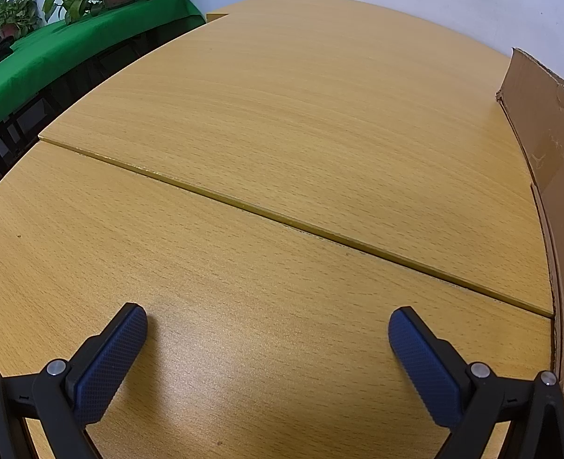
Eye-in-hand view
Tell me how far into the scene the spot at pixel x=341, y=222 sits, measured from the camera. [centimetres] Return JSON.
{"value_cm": 14.1}
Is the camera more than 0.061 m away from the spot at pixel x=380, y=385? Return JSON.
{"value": true}
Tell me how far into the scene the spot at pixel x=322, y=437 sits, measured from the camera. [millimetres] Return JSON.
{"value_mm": 85}
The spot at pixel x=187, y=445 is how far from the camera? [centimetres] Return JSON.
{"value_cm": 7.9}
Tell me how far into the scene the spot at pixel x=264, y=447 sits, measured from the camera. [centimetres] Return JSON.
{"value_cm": 8.2}
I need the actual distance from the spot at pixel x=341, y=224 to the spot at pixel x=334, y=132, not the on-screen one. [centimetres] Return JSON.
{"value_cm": 7.5}
